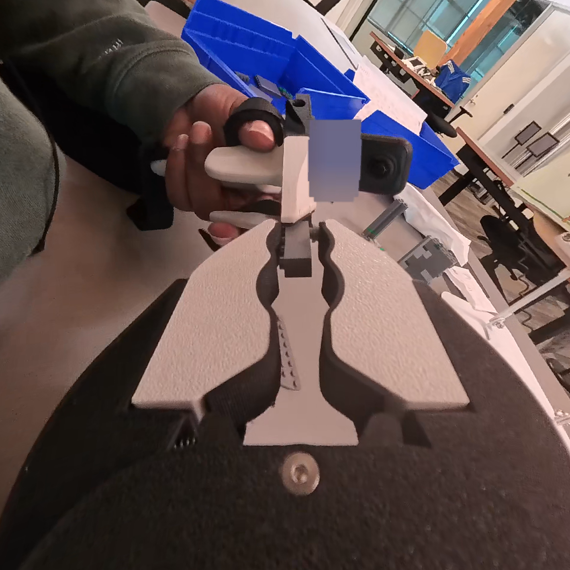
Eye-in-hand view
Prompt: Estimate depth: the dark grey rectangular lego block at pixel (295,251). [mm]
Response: 126mm

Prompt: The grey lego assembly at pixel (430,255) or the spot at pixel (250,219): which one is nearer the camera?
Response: the spot at pixel (250,219)

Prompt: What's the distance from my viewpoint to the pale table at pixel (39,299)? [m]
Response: 0.203m

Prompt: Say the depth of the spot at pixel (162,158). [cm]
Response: 22.5cm

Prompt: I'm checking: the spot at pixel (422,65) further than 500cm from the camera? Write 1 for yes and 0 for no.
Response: 0

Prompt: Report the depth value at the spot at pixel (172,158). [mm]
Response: 207mm

